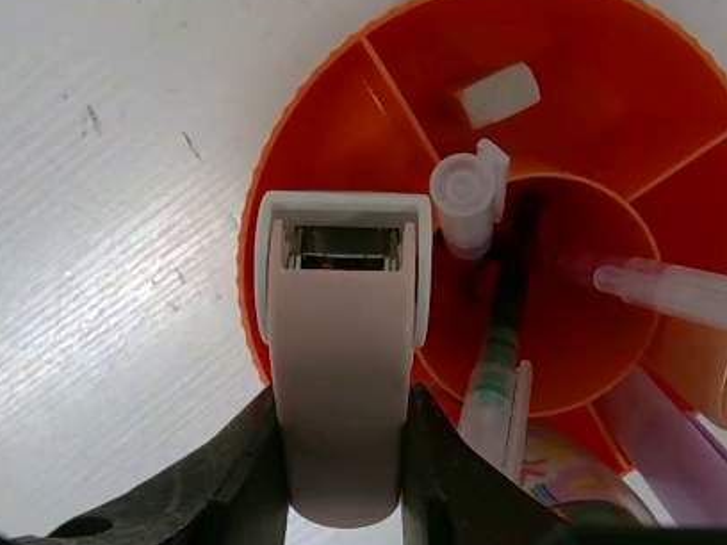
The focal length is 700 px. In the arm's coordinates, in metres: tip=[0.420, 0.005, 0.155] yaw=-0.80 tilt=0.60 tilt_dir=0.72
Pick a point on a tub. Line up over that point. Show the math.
Tub: pixel (626, 70)
Going straight down, the gripper lands at: (346, 401)
Gap right in the picture ≈ 0.080 m
Gap up in the picture ≈ 0.073 m
Picture right, in the arm's axes = (cos(yaw), sin(yaw)) = (cos(-0.80), sin(-0.80)) = (0.697, -0.717)
Picture up, in the arm's axes = (-sin(yaw), cos(yaw)) = (0.717, 0.697)
Move = gap right × picture right + gap up × picture up = 0.080 × (0.697, -0.717) + 0.073 × (0.717, 0.697) = (0.108, -0.006) m
New position = tip + move = (0.420, 0.005) + (0.108, -0.006) = (0.528, -0.001) m
Distance to move = √(0.108² + (-0.006)²) = 0.108 m
Already lined up (within 0.02 m)? 0.108 ≥ 0.02, so no
